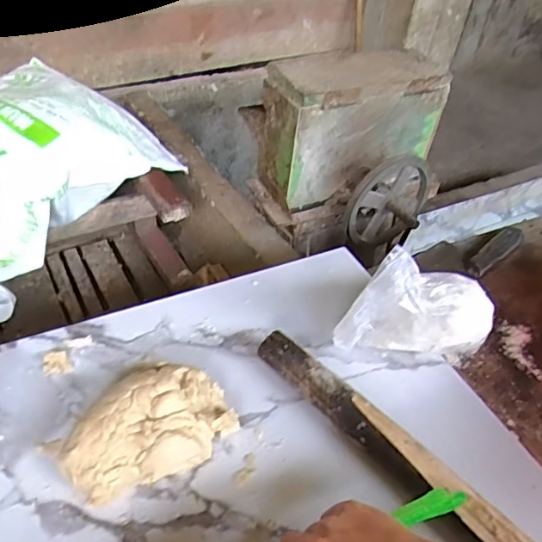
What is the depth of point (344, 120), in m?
0.997
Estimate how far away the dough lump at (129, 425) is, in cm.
46.3
